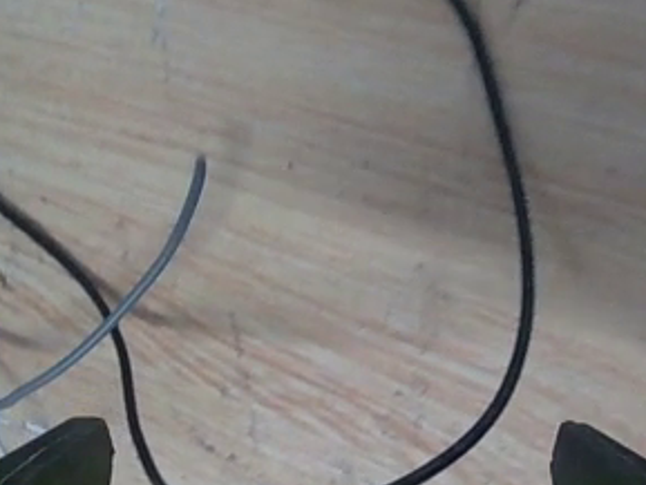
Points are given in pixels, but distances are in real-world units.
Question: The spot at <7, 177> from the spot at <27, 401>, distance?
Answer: Around 61 mm.

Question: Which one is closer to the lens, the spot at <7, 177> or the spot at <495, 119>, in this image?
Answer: The spot at <495, 119>, I think.

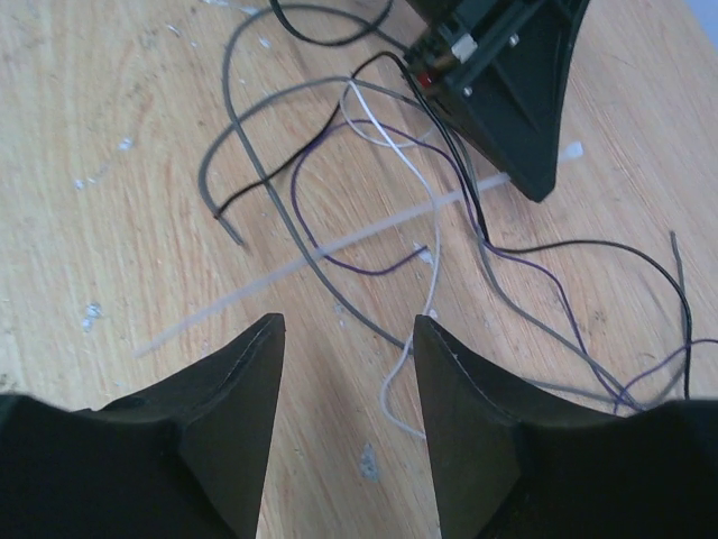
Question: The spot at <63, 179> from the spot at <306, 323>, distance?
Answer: Around 131 mm.

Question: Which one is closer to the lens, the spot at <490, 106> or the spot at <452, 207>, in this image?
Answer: The spot at <490, 106>, I think.

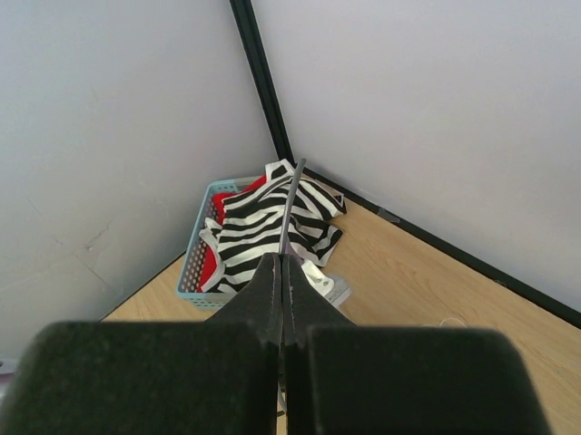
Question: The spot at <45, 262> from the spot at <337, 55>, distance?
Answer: Around 666 mm.

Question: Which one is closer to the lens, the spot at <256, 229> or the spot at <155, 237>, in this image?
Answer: The spot at <256, 229>, I think.

